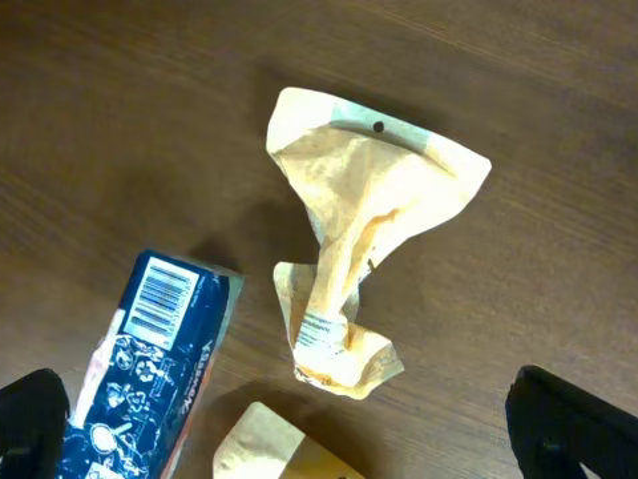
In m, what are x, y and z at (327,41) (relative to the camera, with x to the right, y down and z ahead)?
(0.006, -0.154, 0.337)

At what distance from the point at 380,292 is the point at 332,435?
10.6cm

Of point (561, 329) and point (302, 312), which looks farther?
point (561, 329)

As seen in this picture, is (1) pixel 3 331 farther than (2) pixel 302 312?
Yes

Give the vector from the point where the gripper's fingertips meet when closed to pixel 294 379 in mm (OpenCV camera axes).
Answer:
(-13, 66, 212)

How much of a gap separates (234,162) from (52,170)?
14.3cm

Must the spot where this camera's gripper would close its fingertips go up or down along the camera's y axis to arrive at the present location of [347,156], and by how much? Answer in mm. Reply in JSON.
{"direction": "up", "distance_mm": 88}

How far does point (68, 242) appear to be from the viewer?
1.045 feet

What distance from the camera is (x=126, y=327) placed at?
240mm

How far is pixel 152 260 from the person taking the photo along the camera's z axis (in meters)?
0.243

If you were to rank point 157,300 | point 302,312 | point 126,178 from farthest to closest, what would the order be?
point 126,178 → point 302,312 → point 157,300

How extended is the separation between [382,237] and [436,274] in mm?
59

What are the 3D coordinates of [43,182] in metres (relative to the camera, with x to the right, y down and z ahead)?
(-0.215, -0.044, 0.324)

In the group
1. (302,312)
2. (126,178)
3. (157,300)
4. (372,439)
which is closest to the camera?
(157,300)

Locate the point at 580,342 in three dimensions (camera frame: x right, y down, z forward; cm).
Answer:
(18.3, 7.3, 30.9)

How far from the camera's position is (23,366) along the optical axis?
308 millimetres

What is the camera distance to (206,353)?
0.843 ft

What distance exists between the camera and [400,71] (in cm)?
33.4

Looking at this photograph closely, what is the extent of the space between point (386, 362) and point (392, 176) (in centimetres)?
11.5

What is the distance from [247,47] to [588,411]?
33.5cm

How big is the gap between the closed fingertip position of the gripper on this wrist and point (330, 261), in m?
0.163

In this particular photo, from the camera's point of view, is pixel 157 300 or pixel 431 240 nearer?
pixel 157 300

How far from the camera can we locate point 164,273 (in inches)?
9.52

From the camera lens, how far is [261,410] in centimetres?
29.0

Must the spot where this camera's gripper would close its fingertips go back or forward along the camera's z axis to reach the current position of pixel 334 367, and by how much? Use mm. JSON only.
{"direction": "forward", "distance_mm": 154}

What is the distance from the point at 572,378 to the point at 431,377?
9.8 cm

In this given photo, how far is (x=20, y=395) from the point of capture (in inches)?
3.04
